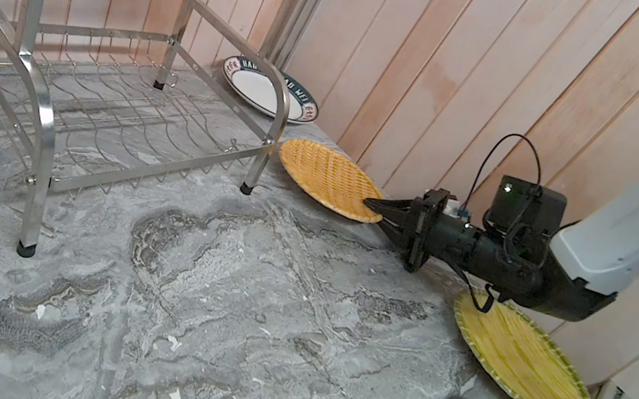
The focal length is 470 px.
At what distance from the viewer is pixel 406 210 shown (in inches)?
27.85

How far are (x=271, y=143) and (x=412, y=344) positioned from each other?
10.52 inches

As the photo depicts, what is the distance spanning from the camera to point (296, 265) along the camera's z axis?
0.574 metres

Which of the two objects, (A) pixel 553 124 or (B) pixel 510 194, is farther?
(A) pixel 553 124

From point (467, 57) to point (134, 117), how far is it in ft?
1.799

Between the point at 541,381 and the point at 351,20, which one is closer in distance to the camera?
the point at 541,381

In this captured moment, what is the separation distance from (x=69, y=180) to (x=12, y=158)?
0.443 ft

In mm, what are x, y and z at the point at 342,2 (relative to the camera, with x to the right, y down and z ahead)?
(38, -360, 928)

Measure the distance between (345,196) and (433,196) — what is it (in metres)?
0.119

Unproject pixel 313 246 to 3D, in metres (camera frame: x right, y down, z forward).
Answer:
(-0.014, 0.054, 0.620)

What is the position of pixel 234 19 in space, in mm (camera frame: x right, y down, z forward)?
(-162, -319, 857)

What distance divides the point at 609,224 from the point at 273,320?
1.095 ft

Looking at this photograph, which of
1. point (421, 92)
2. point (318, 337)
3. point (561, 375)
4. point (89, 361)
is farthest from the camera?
point (421, 92)

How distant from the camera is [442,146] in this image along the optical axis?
2.883 ft

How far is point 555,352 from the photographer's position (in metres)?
0.736

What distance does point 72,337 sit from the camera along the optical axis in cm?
35.5

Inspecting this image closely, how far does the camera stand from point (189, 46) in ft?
2.667

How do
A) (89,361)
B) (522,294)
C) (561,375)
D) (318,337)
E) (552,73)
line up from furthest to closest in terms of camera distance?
1. (552,73)
2. (561,375)
3. (522,294)
4. (318,337)
5. (89,361)

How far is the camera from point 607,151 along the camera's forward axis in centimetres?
76.3

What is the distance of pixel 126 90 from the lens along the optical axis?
24.72 inches

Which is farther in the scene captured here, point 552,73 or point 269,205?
point 552,73

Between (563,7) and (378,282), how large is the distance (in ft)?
1.509

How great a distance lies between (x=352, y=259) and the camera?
0.646 metres
